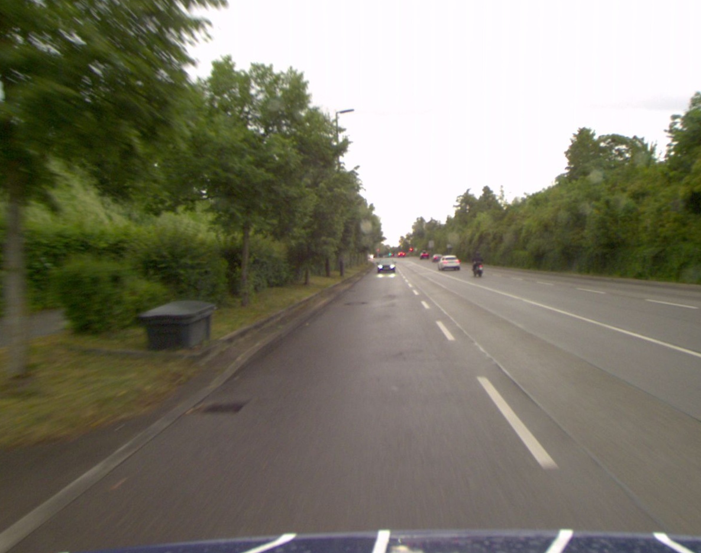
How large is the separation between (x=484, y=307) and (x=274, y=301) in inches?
256

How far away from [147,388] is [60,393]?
91cm

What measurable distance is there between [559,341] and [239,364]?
5784 mm

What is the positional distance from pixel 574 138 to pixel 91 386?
3124 inches

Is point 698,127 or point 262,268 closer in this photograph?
point 262,268

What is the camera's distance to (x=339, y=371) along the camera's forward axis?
26.7 feet

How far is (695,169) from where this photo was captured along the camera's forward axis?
2243 cm

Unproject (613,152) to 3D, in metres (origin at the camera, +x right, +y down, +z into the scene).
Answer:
(31.76, -14.92, 62.42)

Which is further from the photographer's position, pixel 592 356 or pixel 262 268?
pixel 262 268

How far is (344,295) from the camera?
24209 mm

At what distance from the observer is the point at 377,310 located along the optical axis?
16.7 metres

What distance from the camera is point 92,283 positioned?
8329 mm

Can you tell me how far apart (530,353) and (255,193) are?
802 centimetres

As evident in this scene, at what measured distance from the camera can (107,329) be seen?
28.0ft

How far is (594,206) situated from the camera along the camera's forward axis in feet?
91.3

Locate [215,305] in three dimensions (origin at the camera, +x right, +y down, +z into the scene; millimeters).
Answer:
(-3106, 674, 12897)

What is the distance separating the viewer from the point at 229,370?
26.2 feet

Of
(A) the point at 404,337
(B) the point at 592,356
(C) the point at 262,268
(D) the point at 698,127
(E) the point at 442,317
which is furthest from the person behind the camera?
(D) the point at 698,127

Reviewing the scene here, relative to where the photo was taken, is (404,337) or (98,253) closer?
(404,337)

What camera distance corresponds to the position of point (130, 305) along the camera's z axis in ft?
30.8

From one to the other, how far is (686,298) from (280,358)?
14.0 metres

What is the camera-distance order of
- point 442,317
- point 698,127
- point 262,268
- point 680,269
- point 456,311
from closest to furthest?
point 442,317
point 456,311
point 262,268
point 680,269
point 698,127

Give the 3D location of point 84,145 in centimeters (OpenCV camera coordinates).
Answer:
(-316, -158, 664)
